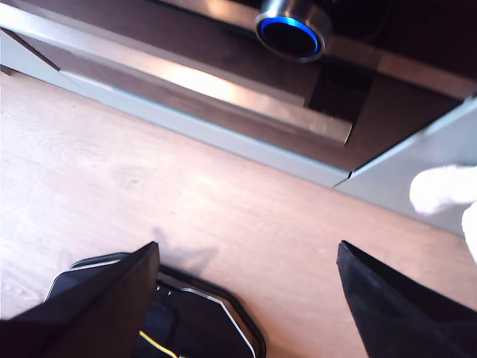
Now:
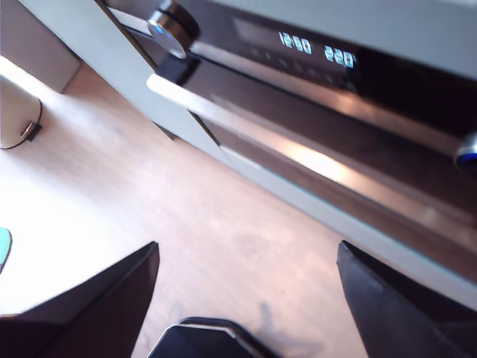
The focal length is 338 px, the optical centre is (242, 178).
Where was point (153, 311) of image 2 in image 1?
[38, 265]
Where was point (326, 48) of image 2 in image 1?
out of view
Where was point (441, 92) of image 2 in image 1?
out of view
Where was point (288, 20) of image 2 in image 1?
out of view
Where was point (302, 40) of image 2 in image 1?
out of view
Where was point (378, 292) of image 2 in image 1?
on the gripper
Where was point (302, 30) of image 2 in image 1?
out of view
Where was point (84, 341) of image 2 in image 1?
on the gripper
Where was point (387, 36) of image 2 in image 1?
out of view
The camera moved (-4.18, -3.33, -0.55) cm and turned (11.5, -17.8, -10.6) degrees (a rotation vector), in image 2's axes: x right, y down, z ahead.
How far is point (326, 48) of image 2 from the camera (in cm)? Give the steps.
Match in image 1: out of view, so can't triangulate
Depth by eye ≈ 23.6 cm
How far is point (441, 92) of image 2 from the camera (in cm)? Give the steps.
Match in image 1: out of view, so can't triangulate
Depth by eye ≈ 20.9 cm
